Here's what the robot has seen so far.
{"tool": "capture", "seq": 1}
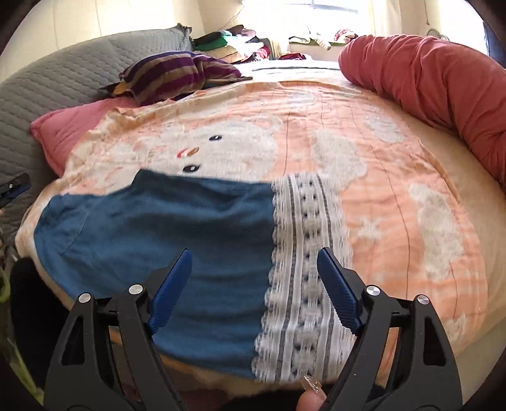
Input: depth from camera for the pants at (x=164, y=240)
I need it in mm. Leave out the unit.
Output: 197
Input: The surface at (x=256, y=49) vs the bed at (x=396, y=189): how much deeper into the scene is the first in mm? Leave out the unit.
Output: 1503
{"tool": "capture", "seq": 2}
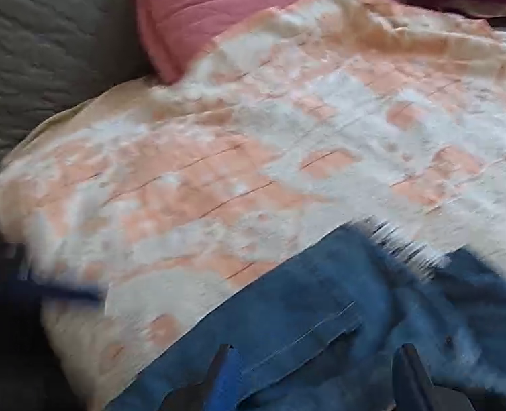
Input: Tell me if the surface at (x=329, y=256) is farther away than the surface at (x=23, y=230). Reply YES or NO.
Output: NO
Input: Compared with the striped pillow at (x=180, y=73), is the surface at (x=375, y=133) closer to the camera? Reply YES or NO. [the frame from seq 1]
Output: YES
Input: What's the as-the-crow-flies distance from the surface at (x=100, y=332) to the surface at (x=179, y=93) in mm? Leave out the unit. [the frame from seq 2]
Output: 359
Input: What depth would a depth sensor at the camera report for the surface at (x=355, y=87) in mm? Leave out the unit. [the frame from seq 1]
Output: 612
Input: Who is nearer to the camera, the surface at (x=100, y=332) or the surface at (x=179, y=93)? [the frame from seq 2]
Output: surface at (x=100, y=332)
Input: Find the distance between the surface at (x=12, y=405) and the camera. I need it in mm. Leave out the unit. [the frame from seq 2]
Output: 122
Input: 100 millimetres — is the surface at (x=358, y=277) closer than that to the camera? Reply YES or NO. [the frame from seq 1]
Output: YES
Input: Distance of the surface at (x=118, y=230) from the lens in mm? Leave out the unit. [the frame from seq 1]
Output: 219
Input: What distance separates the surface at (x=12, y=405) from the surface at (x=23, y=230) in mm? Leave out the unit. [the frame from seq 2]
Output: 329
